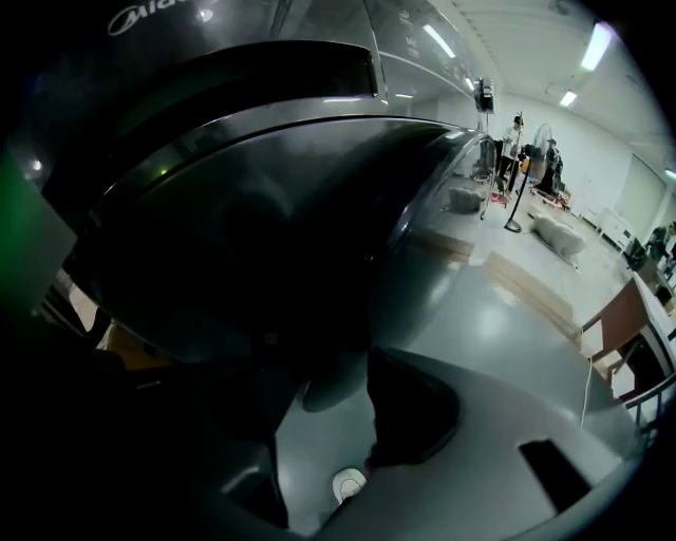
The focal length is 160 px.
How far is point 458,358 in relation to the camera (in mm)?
540

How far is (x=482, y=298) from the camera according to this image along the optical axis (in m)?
0.739

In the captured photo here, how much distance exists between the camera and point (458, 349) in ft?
1.869

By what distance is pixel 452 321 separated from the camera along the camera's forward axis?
66.4 cm

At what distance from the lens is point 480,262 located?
3.011 feet

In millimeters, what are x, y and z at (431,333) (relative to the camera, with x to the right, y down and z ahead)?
(413, 293, 639)

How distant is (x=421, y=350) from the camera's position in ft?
1.934

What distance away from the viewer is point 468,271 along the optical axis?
89.6 cm

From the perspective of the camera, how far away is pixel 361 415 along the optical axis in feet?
1.408

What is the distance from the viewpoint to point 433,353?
0.574 metres
